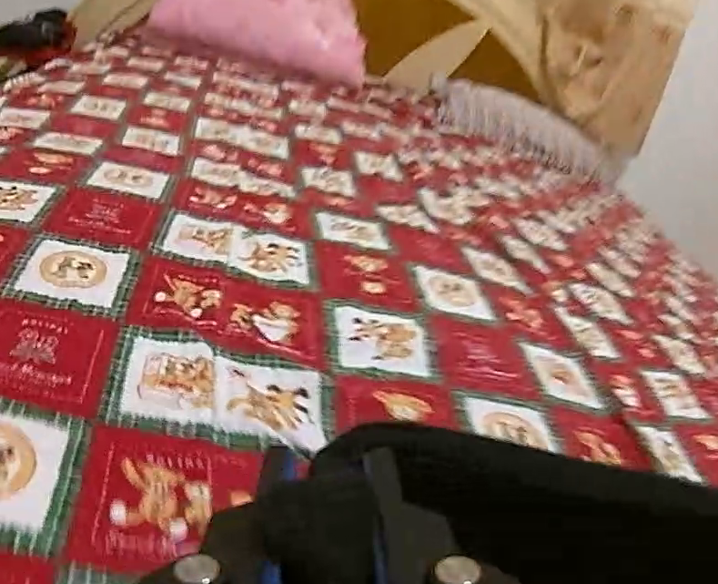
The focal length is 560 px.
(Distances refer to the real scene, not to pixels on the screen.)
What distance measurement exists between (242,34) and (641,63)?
1.446 m

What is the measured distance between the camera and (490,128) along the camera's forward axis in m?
1.525

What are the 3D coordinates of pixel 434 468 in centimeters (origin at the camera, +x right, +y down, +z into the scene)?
(1.9, 4.4, 13.3)

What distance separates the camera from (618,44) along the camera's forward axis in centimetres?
172.3

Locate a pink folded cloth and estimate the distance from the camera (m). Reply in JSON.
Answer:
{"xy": [254, 19], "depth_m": 1.227}

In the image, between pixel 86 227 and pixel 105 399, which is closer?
pixel 105 399

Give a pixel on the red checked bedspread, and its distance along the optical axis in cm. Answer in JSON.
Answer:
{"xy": [163, 265], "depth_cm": 43.2}

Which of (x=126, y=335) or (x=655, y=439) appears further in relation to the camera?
(x=655, y=439)

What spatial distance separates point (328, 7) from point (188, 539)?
57.20 inches

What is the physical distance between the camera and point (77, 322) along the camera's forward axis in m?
0.339

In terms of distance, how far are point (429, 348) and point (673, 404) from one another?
1.014ft

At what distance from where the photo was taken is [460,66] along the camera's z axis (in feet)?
5.635

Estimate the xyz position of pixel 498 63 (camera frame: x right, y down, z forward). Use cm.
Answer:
(47.1, -76.6, 172.2)

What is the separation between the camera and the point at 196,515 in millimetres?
253

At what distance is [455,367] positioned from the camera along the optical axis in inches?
17.40

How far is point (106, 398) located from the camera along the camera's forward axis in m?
0.295

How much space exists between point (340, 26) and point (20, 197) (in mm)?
1143

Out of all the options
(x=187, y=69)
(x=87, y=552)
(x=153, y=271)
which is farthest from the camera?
(x=187, y=69)

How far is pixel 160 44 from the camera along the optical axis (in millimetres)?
1196
